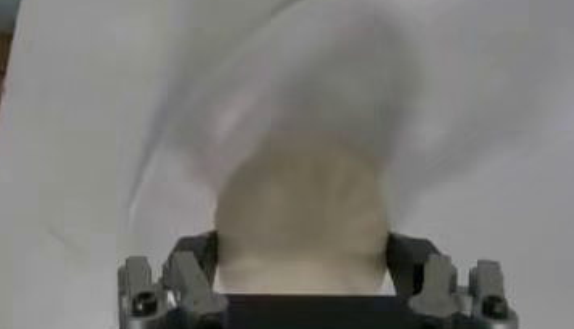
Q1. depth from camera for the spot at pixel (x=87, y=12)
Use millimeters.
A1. 263mm.

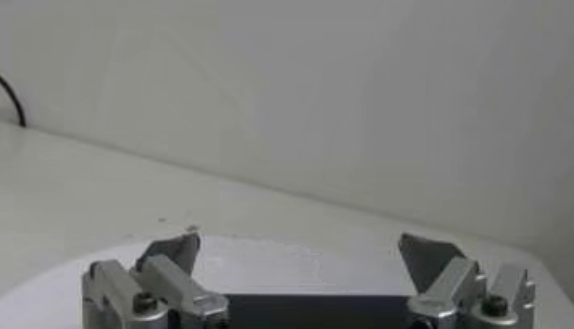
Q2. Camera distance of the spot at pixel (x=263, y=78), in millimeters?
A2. 585mm.

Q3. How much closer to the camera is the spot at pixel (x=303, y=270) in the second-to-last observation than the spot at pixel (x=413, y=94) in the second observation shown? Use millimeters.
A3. 341mm.

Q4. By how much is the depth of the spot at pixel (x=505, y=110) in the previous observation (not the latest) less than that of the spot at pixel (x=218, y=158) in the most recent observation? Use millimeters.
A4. 363mm.

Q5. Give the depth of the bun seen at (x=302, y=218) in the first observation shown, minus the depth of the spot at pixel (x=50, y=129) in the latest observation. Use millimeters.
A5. -417mm.

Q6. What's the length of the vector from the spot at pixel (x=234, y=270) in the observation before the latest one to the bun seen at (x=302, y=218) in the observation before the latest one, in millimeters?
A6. 36mm.

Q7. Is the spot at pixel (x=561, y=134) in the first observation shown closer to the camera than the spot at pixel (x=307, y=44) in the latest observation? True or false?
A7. True.

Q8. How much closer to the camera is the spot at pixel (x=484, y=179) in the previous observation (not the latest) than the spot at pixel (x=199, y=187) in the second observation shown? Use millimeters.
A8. 305mm.

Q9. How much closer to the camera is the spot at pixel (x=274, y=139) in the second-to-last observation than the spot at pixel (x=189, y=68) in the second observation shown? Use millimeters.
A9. 337mm.

